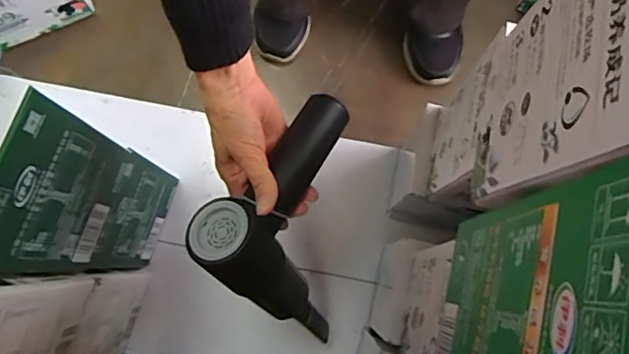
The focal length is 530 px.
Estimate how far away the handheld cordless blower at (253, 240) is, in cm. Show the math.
Edges: (329, 95), (306, 330)
Actual size ≈ 22.5 cm
Size in the image = sqrt((329 - 306)^2 + (330 - 95)^2) = 236 px
Distance from the camera = focal length * actual size / size in the image = 530 * 22.5 / 236 = 50.5 cm
